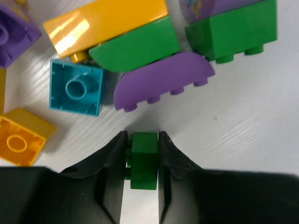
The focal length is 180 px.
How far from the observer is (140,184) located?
0.413 feet

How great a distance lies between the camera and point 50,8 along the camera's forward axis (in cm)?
11.4

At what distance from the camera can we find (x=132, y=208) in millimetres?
176

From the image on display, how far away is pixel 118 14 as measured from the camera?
9.1 centimetres

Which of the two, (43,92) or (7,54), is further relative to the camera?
(43,92)

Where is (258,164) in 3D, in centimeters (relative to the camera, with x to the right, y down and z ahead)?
(10.3, 4.7, 16.9)

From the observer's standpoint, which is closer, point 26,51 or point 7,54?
point 7,54

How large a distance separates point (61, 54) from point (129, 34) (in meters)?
0.038

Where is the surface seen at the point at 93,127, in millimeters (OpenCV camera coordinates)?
(-43, 10, 144)

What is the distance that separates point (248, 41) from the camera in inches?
3.39

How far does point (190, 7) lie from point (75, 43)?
0.218ft

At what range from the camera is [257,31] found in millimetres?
85

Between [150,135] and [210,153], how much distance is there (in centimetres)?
6.0

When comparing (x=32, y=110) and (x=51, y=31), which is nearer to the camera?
(x=51, y=31)

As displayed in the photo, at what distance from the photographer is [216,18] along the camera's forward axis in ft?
0.270

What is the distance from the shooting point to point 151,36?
96mm

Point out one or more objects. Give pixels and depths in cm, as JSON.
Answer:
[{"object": "small green brick", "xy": [143, 163], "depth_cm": 12.0}, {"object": "teal brick", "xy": [76, 87], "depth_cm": 11.6}]

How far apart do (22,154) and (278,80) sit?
7.92 inches
